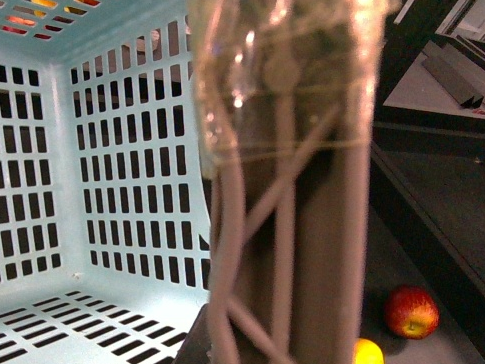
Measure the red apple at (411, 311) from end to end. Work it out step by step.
Physical size ≈ 8.4 cm
Opposite edges: (411, 286), (411, 338)
Apparent size = 338 − 286 = 52 px
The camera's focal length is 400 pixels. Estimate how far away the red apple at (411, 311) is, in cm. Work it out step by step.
Distance from the camera = focal length × physical size / apparent size = 400 × 8.4 / 52 = 64.6 cm
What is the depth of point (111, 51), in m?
0.292
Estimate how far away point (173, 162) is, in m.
0.287
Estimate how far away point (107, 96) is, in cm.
30.9
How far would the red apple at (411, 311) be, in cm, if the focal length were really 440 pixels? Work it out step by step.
Distance from the camera = focal length × physical size / apparent size = 440 × 8.4 / 52 = 71.1 cm
